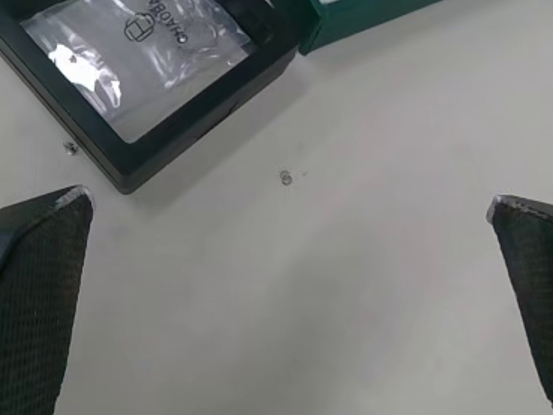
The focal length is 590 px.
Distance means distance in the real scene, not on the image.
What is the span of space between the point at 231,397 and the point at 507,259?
0.086 meters

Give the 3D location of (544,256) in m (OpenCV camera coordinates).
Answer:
(0.039, 0.007, 0.089)

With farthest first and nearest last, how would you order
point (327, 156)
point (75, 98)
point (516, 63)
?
point (516, 63) → point (327, 156) → point (75, 98)

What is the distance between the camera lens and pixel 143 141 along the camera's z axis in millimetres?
156

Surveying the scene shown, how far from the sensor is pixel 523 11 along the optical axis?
0.225 metres

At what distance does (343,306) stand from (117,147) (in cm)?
7.8

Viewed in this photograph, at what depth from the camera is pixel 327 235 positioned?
0.180 metres

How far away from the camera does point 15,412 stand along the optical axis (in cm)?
7.0

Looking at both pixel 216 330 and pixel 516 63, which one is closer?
pixel 216 330

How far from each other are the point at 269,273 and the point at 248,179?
3.0 centimetres

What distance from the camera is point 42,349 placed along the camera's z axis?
79mm

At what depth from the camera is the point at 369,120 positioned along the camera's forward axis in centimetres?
19.6

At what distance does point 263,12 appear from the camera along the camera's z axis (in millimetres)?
176

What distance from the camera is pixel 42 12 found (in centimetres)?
16.7

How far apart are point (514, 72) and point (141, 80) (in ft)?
0.444

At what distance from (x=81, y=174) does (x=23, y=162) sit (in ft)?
0.055

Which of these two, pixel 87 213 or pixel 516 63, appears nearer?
pixel 87 213

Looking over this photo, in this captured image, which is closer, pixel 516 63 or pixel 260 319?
pixel 260 319

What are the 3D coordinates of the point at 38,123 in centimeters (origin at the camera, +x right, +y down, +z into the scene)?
(-7.1, -2.5, 17.1)

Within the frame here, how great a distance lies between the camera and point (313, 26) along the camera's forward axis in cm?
18.1

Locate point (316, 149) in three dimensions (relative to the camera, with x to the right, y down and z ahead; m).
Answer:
(0.013, -0.019, 0.189)

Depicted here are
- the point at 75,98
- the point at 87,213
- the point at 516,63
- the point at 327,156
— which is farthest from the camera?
the point at 516,63

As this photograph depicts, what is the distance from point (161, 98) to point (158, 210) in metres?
0.033
